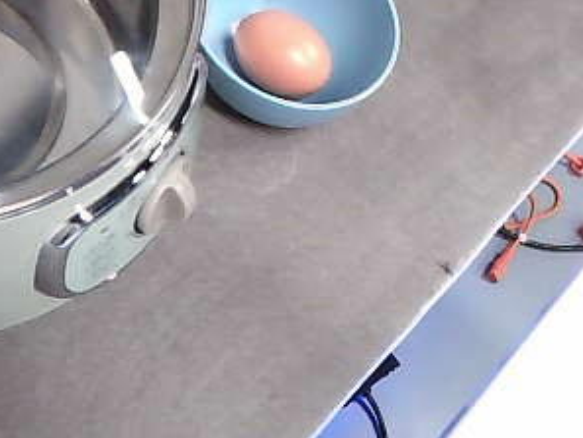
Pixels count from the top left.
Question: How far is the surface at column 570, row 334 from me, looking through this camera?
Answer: Roughly 51.8 cm from the viewpoint.

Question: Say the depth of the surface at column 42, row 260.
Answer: About 35.5 cm from the camera.

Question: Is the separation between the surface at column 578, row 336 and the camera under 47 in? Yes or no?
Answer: yes

